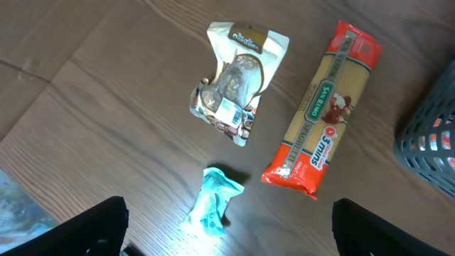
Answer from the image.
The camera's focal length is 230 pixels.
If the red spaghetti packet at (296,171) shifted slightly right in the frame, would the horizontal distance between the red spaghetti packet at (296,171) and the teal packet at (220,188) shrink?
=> no
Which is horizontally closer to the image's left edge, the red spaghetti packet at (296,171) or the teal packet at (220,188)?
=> the teal packet
